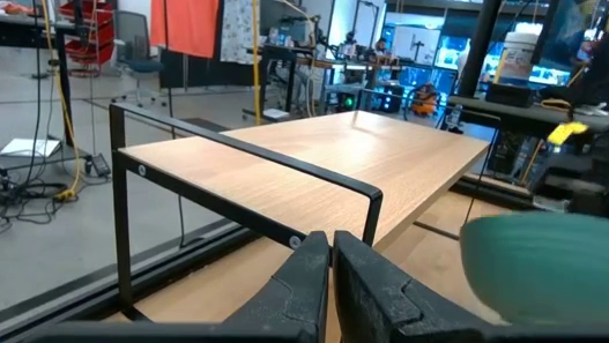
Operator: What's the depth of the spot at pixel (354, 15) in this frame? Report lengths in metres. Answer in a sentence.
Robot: I'd say 4.23 metres.
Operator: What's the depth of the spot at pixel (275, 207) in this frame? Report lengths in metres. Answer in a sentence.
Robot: I'd say 0.22 metres.
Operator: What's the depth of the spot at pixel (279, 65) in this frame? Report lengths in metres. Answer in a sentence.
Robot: I'd say 3.70 metres.
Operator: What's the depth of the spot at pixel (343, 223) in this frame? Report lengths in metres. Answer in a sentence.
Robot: I'd say 0.21 metres.
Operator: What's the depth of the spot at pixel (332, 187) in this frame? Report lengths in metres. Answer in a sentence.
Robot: I'd say 0.26 metres.
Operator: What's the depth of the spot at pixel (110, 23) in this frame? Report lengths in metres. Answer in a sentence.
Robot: I'd say 3.69 metres.
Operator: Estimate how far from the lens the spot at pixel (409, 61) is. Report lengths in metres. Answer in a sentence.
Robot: It's roughly 4.14 metres from the lens.
